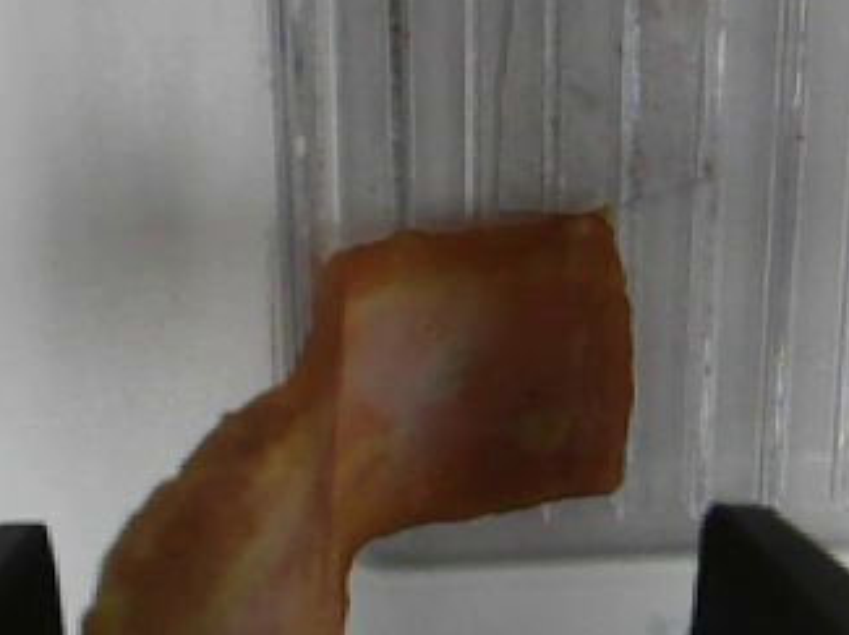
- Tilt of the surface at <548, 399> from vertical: 89 degrees
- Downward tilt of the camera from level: 73 degrees
